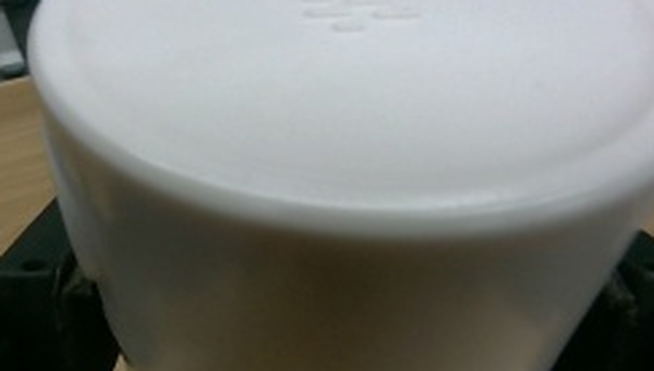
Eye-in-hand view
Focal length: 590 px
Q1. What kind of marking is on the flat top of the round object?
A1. It has a few small raised marks in the same white as the surface.

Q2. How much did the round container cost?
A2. Can't tell from the photo.

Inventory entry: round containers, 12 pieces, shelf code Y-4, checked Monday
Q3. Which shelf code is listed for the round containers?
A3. The listed shelf code is Y-4.

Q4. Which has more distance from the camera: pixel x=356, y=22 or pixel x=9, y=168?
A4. Pixel x=9, y=168 sits farther back.

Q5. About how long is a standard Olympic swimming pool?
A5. 50 metres

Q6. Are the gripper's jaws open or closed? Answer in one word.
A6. Open

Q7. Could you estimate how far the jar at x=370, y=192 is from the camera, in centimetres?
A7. Its depth is about 5.1 centimeters.

